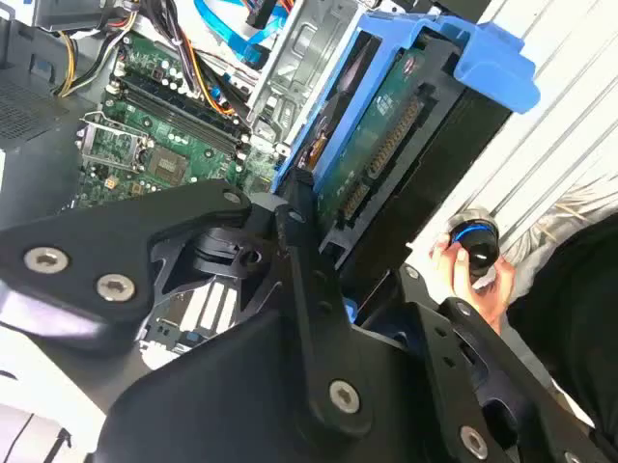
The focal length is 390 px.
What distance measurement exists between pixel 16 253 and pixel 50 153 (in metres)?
0.385

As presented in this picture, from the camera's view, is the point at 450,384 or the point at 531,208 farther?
the point at 531,208

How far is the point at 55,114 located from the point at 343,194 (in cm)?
38.3

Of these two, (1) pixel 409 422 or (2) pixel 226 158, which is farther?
(2) pixel 226 158

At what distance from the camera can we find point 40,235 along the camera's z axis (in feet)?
0.217

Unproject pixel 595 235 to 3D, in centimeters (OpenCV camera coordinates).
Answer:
(44.2, 0.9, 58.1)

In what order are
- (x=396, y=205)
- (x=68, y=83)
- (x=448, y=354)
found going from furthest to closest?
(x=68, y=83) > (x=396, y=205) > (x=448, y=354)

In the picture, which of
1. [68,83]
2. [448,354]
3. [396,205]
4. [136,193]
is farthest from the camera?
[136,193]

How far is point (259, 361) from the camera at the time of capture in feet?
0.228

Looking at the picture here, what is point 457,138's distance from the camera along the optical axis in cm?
9.9

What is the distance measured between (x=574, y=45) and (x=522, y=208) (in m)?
0.192

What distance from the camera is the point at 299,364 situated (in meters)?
0.066

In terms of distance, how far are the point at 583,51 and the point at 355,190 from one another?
1.432 feet

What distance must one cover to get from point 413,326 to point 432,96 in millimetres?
58

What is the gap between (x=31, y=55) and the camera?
0.405 meters

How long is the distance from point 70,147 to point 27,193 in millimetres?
70

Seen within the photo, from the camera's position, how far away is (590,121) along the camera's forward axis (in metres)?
0.434

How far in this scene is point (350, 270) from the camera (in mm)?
121

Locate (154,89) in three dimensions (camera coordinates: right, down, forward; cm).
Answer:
(-15.8, -14.6, 39.5)

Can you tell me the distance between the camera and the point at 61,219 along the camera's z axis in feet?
0.235

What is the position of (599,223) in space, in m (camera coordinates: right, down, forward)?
(0.453, -0.010, 0.588)

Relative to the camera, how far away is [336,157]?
13.7 cm

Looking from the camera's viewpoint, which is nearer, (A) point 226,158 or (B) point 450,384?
(B) point 450,384
